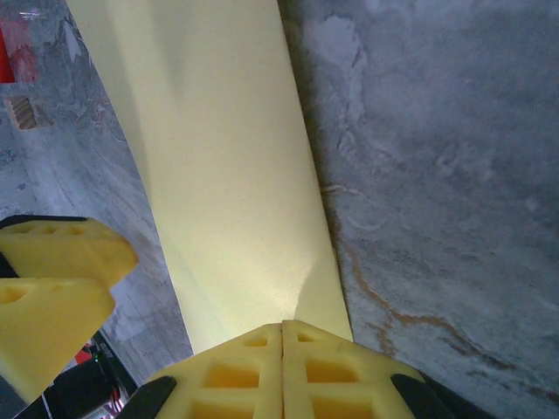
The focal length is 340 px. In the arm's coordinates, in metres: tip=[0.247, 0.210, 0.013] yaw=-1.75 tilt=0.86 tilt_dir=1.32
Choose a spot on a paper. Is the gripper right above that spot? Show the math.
Paper: pixel (218, 175)
Where the gripper would land: (290, 335)
Error right in the picture ≈ -0.027 m
Error up in the picture ≈ 0.042 m
Picture right, in the arm's axes = (cos(yaw), sin(yaw)) = (cos(-1.75), sin(-1.75)) = (-0.178, -0.984)
Picture up, in the arm's axes = (-sin(yaw), cos(yaw)) = (0.984, -0.178)
Move = error right × picture right + error up × picture up = -0.027 × (-0.178, -0.984) + 0.042 × (0.984, -0.178) = (0.046, 0.019) m
Target = tip + move = (0.247, 0.210) + (0.046, 0.019) = (0.293, 0.229) m
Distance to move = √(0.046² + 0.019²) = 0.050 m
Lined up (within 0.02 m)? 0.050 ≥ 0.02, so no
